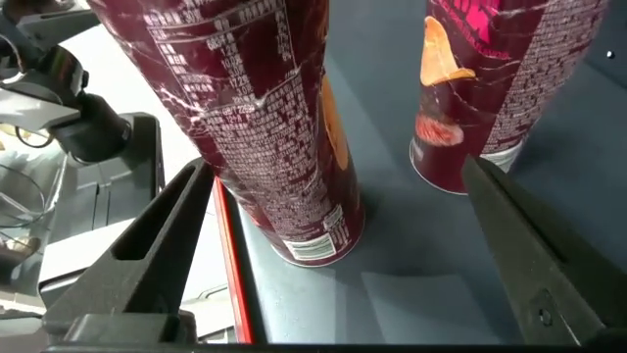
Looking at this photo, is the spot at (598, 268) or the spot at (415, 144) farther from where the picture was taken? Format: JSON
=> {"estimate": "spot at (415, 144)"}
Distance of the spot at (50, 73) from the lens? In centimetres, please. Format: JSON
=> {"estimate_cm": 36.2}
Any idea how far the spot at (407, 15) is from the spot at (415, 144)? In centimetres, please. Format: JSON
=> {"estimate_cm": 17.6}
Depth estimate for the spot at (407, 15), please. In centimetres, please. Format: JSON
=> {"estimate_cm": 31.7}
